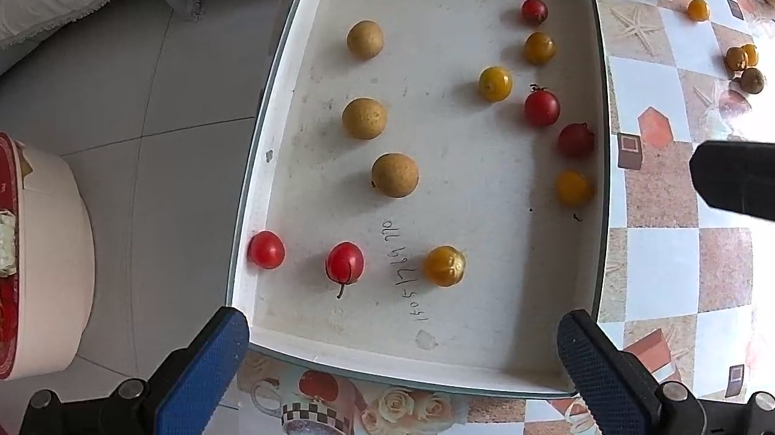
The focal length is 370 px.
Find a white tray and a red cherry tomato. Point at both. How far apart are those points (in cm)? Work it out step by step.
White tray: at (446, 2), depth: about 24.7 cm
Red cherry tomato: at (265, 250), depth: about 21.4 cm
Difference across the image: about 21.2 cm
Depth difference = 24.7 - 21.4 = 3.3 cm
Total distance = sqrt(difference across the image^2 + depth difference^2) = sqrt(21.2^2 + 3.3^2) = 21.5 cm
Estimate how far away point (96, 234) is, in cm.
90.0
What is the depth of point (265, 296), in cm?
22.8
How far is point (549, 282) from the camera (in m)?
0.210
